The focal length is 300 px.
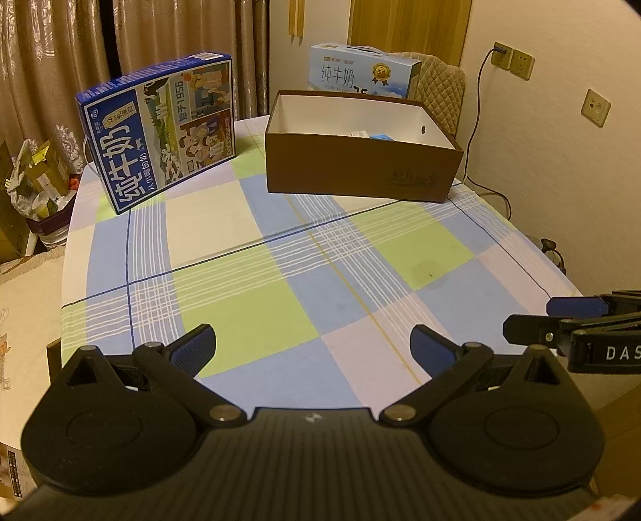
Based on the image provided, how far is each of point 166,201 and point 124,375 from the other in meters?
0.490

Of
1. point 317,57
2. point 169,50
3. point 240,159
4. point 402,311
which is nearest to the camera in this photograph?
point 402,311

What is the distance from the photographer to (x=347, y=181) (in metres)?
0.511

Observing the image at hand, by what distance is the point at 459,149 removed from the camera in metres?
0.467

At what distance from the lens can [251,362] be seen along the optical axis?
12.42 inches

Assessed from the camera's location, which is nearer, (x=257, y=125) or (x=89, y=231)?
(x=89, y=231)

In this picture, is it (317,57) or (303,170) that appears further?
(317,57)

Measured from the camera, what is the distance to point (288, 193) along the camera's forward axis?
52.9 cm

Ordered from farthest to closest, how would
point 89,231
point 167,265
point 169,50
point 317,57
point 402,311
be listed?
point 169,50, point 317,57, point 89,231, point 167,265, point 402,311

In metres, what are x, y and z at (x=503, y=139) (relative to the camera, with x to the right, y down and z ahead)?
(0.679, -0.413, 0.857)

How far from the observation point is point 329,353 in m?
0.329

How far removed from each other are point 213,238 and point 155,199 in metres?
0.172

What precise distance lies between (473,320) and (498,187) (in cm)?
83.0

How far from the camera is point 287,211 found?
0.497m

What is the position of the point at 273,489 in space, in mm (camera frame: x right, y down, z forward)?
(-7, 40, 39)

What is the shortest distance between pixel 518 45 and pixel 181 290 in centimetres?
116.7

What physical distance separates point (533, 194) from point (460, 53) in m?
0.599

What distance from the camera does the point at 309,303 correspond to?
0.377 meters

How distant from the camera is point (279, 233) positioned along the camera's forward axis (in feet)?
1.516

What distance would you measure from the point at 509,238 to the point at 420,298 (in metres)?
0.266

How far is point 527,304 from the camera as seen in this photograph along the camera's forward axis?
37.9 centimetres

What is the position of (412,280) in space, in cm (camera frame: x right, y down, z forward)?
(14.1, 3.7, 40.8)

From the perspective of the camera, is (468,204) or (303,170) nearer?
(303,170)
